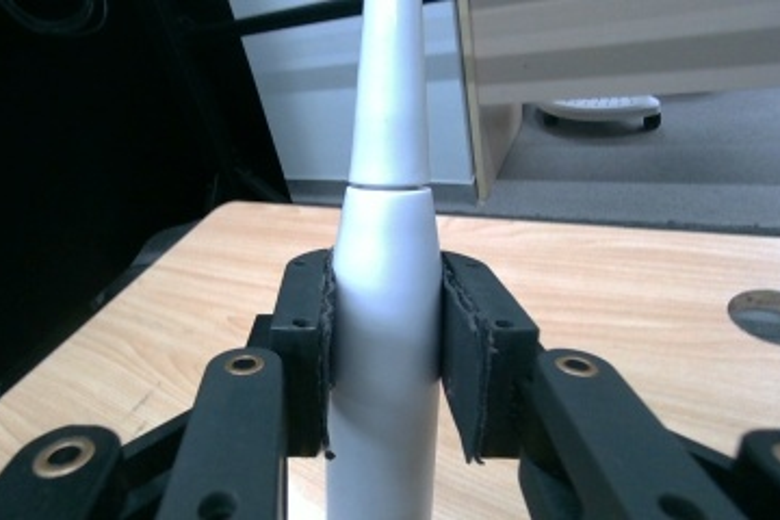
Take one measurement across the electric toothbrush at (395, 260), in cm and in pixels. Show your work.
True size ≈ 2.2 cm
Edges: (332, 258), (440, 262)
Size in pixels = √((440 - 332)² + (262 - 258)²) = 108 px
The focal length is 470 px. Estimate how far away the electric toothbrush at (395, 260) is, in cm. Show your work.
Distance = focal length × true size / size in pixels = 470 × 2.2 / 108 = 9.6 cm
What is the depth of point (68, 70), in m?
1.033
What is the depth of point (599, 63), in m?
1.129
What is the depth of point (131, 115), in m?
1.180
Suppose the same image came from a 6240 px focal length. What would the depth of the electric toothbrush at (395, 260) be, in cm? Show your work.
Distance = focal length × true size / size in pixels = 6240 × 2.2 / 108 = 127.1 cm
